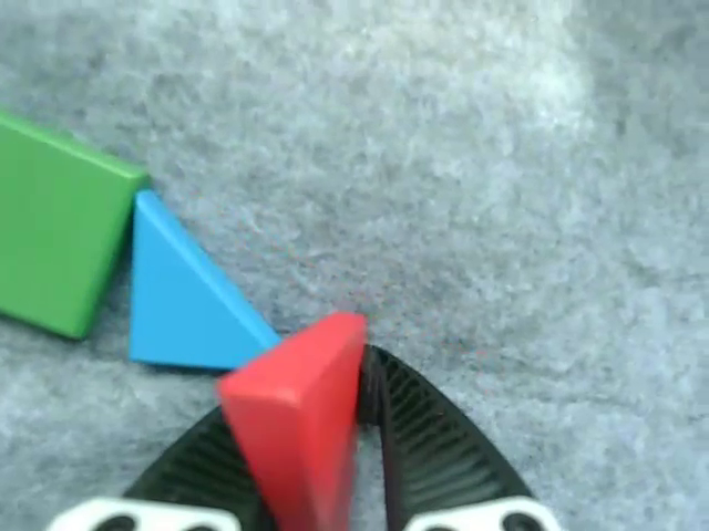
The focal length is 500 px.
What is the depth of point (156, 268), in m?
0.088
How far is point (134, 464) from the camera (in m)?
0.097
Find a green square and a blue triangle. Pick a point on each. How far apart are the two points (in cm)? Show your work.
Green square: at (55, 226), depth ≈ 8.2 cm
Blue triangle: at (183, 299), depth ≈ 9.0 cm
Difference across the image ≈ 2.2 cm
Depth difference = 9.0 - 8.2 = 0.8 cm
Straight-line distance = √(difference across the image² + depth difference²) = √(2.2² + 0.8²) = 2.3 cm
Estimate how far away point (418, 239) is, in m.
0.104
